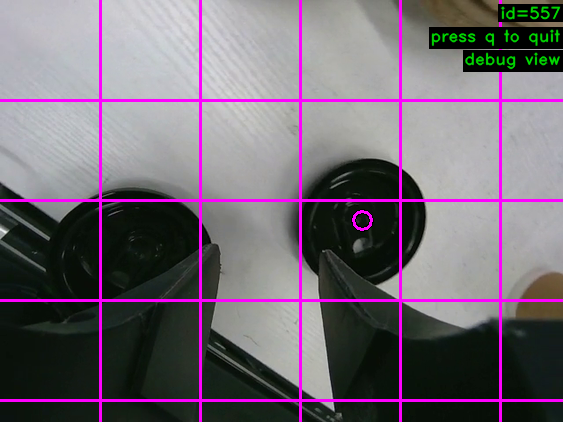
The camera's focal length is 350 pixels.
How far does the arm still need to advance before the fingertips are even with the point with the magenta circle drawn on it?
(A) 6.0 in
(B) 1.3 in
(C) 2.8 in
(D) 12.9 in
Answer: (C) 2.8 in
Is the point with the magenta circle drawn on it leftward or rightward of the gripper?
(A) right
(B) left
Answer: (A) right
